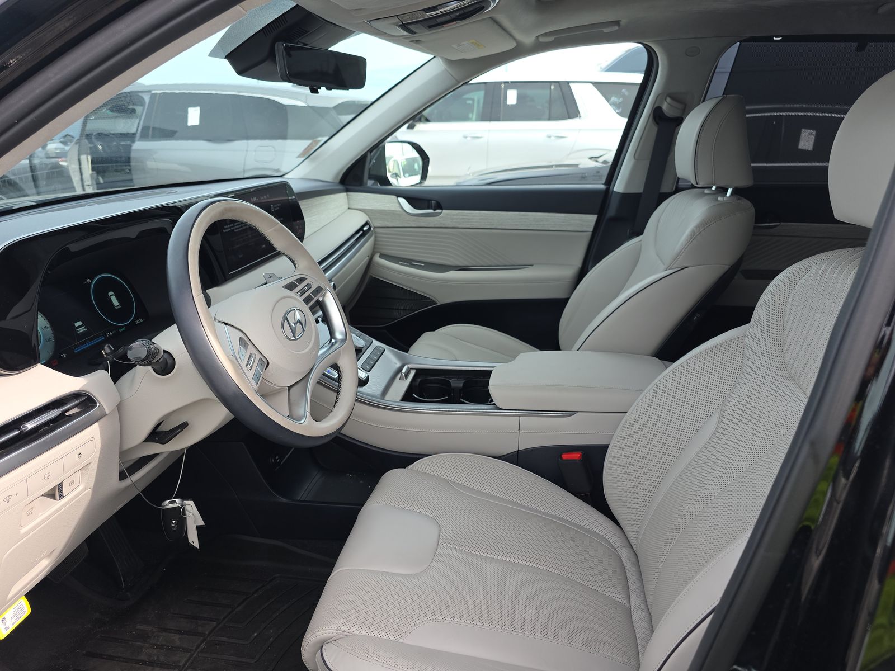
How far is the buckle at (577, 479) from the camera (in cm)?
110.8
